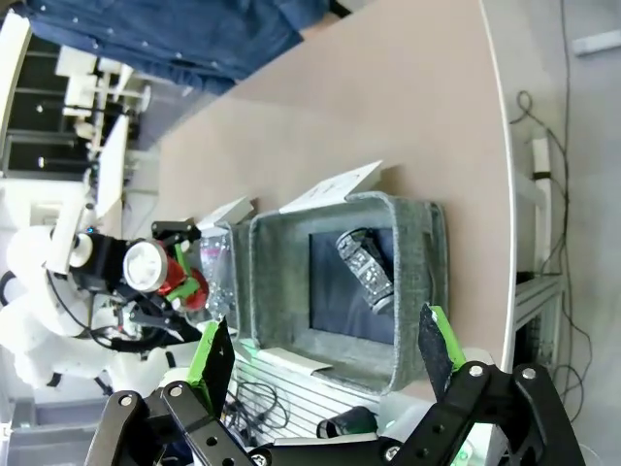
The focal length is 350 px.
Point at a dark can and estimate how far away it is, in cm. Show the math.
Pixel: (368, 271)
Endpoints: (350, 231), (384, 313)
Size in the image = √((384 − 350)² + (313 − 231)²) = 89 px
Real size ≈ 11.6 cm
Distance from the camera = focal length × real size ÷ size in the image = 350 × 11.6 ÷ 89 = 45.6 cm
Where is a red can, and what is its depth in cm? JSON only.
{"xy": [156, 267], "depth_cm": 34.3}
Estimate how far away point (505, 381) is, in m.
0.10
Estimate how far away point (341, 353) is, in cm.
50.2
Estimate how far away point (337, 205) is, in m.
0.43
